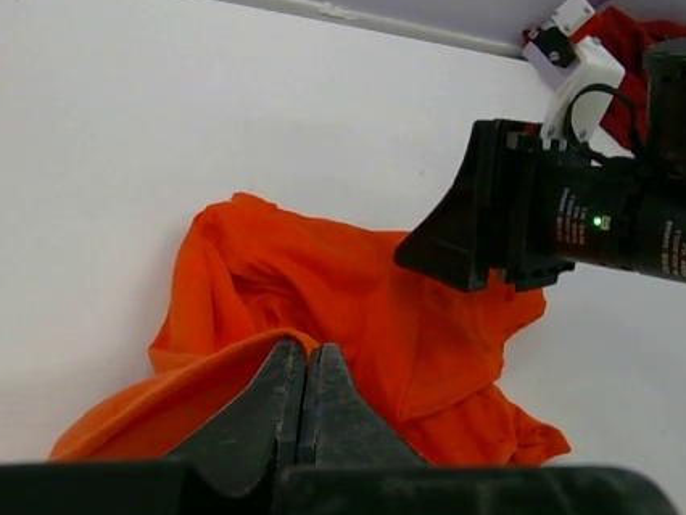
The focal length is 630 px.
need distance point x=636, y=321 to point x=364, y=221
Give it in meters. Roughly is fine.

0.28

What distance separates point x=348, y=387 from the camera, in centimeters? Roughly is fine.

11

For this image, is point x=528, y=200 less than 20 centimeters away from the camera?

No

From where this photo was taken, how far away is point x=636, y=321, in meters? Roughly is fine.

0.59

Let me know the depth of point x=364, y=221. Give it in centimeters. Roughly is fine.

53

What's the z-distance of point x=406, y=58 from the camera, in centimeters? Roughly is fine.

68

